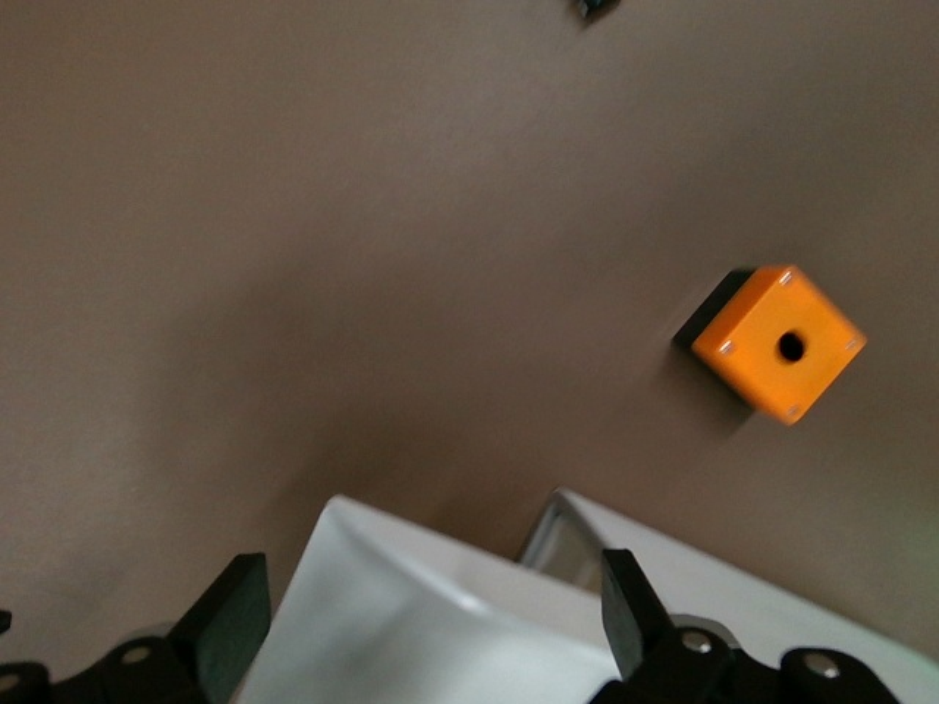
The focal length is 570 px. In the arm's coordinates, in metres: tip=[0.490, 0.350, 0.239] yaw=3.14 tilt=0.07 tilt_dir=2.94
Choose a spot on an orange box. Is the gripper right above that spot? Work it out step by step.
Orange box: pixel (778, 341)
Where the gripper would land: (429, 393)
Offset right in the image ~ 0.226 m
Offset up in the image ~ 0.038 m
Image right, in the arm's axes = (cos(yaw), sin(yaw)) = (cos(3.14), sin(3.14)) = (-1.000, 0.002)
Image up, in the arm's axes = (-sin(yaw), cos(yaw)) = (-0.002, -1.000)
Move = offset right * image right + offset up * image up = 0.226 * (-1.000, 0.002) + 0.038 * (-0.002, -1.000) = (-0.226, -0.038) m
Goal = tip + move = (0.490, 0.350) + (-0.226, -0.038) = (0.264, 0.312) m
Length of the move = sqrt((-0.226)**2 + (-0.038)**2) = 0.229 m
Lined up (within 0.02 m)? 0.229 >= 0.02, so no
